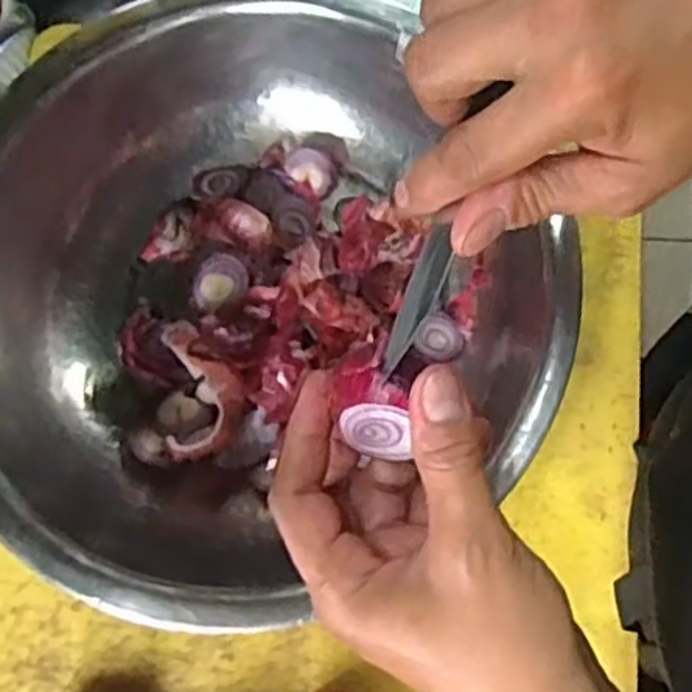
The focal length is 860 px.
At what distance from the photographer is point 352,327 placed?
1.512 ft

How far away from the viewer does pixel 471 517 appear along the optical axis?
279mm

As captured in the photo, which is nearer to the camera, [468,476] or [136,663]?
[468,476]

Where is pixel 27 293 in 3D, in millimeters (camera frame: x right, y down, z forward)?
(-173, -30, 506)

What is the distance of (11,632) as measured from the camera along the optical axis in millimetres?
524

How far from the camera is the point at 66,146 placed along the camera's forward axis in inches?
19.86

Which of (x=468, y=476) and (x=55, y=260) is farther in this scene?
(x=55, y=260)

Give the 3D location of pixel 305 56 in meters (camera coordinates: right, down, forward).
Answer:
(-0.022, -0.166, 0.495)

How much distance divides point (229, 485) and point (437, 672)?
0.250 m

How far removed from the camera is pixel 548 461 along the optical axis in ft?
1.630

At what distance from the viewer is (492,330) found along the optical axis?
1.721 feet

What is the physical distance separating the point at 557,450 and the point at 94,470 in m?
0.260

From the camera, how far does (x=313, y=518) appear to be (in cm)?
30.7

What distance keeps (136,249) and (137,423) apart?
106mm

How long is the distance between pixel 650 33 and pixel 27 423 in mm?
379

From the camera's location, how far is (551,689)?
274 mm

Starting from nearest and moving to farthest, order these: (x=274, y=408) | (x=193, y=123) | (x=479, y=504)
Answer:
(x=479, y=504) → (x=274, y=408) → (x=193, y=123)

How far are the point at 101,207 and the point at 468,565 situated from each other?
34.4 centimetres

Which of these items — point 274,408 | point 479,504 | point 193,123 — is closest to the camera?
point 479,504

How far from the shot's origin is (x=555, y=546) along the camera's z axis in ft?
1.587

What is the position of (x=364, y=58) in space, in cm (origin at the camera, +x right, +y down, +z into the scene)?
(1.2, -16.4, 48.7)

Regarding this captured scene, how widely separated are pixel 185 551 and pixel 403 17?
12.02 inches

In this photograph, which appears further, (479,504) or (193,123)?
(193,123)
